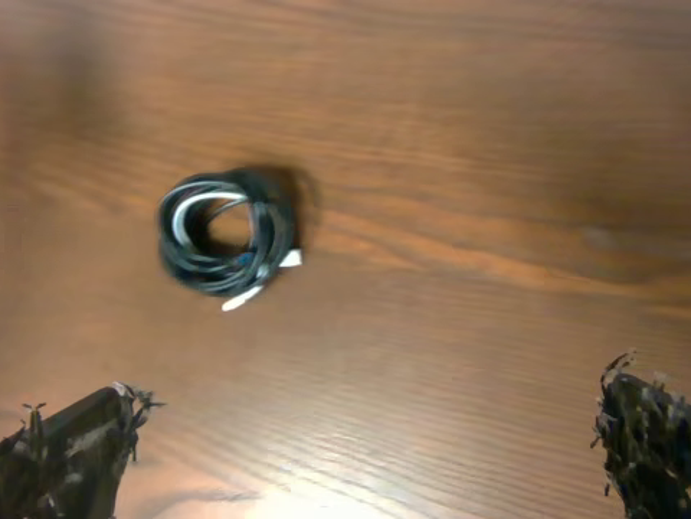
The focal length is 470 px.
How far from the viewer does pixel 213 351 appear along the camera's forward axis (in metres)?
0.362

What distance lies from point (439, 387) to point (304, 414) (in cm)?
9.7

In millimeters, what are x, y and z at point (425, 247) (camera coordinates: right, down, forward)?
(58, -9, 337)

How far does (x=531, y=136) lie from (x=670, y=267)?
126mm

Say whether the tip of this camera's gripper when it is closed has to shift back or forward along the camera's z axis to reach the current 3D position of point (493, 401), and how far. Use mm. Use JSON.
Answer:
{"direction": "forward", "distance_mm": 207}

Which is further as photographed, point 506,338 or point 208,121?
point 208,121

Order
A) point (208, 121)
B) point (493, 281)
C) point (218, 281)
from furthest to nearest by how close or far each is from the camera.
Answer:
point (208, 121) → point (218, 281) → point (493, 281)

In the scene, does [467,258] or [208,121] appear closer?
[467,258]

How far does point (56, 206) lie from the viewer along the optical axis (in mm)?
437

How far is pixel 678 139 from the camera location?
0.308 metres

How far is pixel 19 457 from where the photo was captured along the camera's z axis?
0.068 m

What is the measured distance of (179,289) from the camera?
0.382m

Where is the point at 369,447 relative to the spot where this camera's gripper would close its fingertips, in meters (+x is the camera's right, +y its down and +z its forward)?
(0.014, 0.092, 0.220)

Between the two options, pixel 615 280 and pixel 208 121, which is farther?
pixel 208 121

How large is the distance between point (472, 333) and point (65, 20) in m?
0.517

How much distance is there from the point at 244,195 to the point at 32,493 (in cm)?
28.2

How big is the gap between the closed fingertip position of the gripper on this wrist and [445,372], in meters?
0.232

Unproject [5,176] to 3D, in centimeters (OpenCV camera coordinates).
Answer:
(-33.5, -8.2, 46.3)

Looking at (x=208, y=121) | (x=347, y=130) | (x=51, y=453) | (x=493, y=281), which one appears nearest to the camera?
(x=51, y=453)

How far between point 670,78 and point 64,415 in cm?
39.4

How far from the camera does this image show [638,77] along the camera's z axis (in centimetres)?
32.4

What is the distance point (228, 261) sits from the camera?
34.8 centimetres

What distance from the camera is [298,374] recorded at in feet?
1.115

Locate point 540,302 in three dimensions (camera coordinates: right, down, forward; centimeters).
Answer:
(13.0, 2.8, 30.8)

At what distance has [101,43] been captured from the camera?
47.1 centimetres

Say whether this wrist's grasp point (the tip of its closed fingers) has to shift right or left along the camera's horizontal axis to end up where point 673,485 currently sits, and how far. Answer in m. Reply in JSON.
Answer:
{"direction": "right", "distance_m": 0.052}

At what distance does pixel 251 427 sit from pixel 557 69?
0.346 meters
